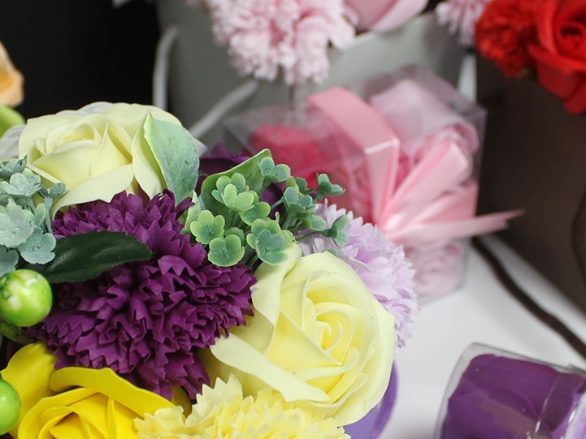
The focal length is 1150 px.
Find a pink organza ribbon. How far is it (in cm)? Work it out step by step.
Pixel: (409, 175)
Opposite edges: (328, 89), (479, 234)
Apparent span = sqrt((479 - 328)^2 + (234 - 89)^2) = 209 px
True span ≈ 10.5 cm
Distance from the camera = focal length * true span / apparent span = 1150 * 10.5 / 209 = 57.8 cm
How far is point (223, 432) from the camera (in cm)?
36.5
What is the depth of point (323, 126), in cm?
57.0
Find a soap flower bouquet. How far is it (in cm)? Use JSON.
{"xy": [120, 349], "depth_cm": 37.5}
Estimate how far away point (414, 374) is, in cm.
59.6
